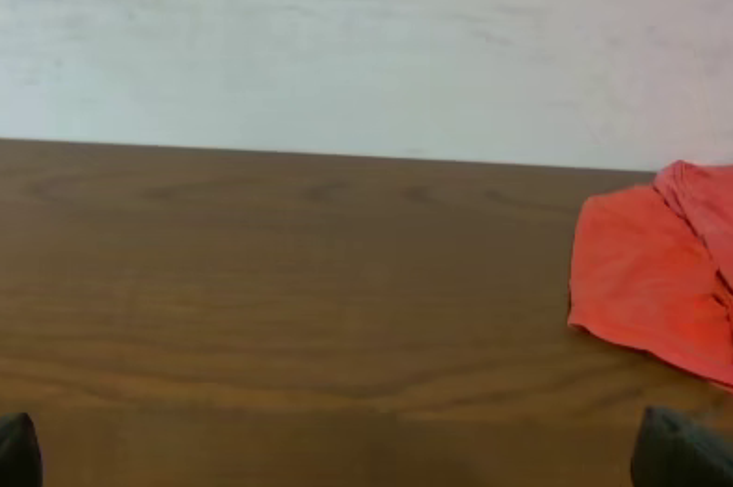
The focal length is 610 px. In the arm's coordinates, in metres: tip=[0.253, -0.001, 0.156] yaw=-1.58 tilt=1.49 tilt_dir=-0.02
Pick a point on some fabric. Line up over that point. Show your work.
Fabric: at (732, 281)
Where the gripper would land: below the picture
Error right in the picture ≈ 0.290 m
Error up in the picture ≈ 0.294 m
Picture right, in the arm's axes = (cos(yaw), sin(yaw)) = (cos(-1.58), sin(-1.58)) = (-0.009, -1.000)
Picture up, in the arm's axes = (-sin(yaw), cos(yaw)) = (1.000, -0.009)
Move = error right × picture right + error up × picture up = 0.290 × (-0.009, -1.000) + 0.294 × (1.000, -0.009) = (0.291, -0.293) m
New position = tip + move = (0.253, -0.001) + (0.291, -0.293) = (0.544, -0.294) m
Length of the move = √(0.291² + (-0.293)²) = 0.413 m
Lined up to begin with (within 0.02 m)? 0.413 ≥ 0.02, so no
